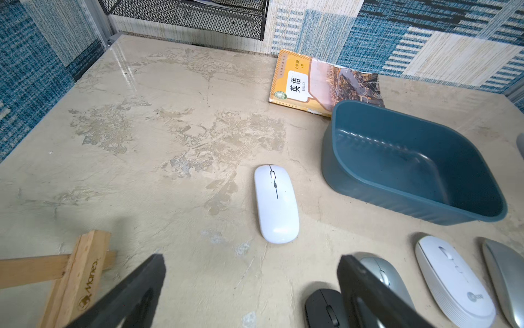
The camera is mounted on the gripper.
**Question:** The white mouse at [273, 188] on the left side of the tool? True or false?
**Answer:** false

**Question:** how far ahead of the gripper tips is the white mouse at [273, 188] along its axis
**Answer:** 6 inches

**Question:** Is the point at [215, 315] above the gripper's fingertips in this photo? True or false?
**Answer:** false

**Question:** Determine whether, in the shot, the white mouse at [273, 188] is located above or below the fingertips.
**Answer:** above

